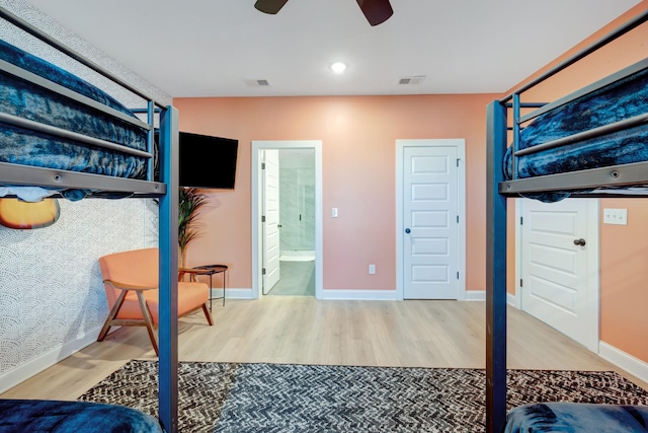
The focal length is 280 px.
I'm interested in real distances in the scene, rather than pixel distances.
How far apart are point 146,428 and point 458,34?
126 inches

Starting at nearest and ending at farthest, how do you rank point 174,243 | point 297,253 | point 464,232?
point 174,243
point 464,232
point 297,253

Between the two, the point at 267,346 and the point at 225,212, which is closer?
the point at 267,346

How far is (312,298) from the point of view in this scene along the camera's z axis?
365cm

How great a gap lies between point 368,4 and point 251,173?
2436 millimetres

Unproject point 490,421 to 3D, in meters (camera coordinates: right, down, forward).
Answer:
(0.71, 0.87, 1.17)

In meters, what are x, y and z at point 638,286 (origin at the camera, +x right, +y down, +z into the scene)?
(2.26, 0.50, 1.98)

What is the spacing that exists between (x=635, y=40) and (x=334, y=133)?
2662 mm

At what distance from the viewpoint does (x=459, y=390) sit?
5.75 ft

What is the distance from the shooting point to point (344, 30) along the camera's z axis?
231cm

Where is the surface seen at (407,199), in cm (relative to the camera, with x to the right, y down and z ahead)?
(109, -22, 358)

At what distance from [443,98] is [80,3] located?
368 centimetres

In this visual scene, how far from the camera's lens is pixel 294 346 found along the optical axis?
2.36 m

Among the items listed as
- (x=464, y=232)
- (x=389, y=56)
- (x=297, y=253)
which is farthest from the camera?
(x=297, y=253)

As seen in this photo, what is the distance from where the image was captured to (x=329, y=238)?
3.64m

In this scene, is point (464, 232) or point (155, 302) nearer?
point (155, 302)

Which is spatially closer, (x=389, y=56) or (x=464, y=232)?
(x=389, y=56)

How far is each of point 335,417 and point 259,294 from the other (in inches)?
91.0

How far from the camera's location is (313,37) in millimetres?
2398

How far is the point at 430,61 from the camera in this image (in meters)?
2.79

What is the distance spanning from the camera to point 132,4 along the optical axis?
202cm

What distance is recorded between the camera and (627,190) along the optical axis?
1249 mm

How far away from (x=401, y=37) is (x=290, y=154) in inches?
169
